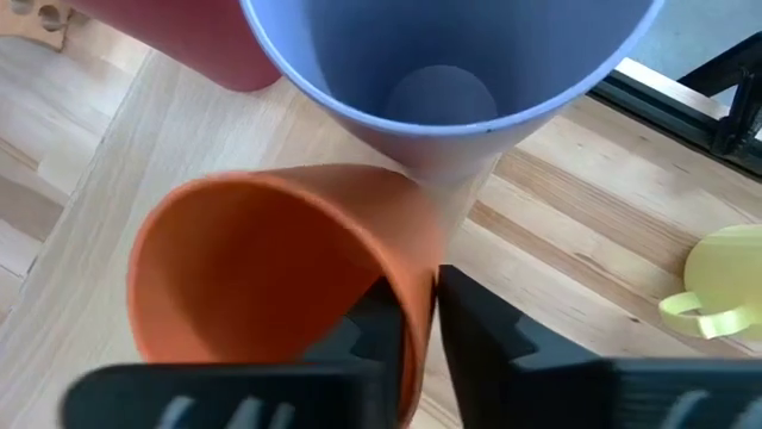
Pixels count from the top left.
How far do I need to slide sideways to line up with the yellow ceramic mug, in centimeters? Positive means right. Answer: 22.1
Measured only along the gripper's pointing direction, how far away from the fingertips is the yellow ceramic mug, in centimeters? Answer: 14.1
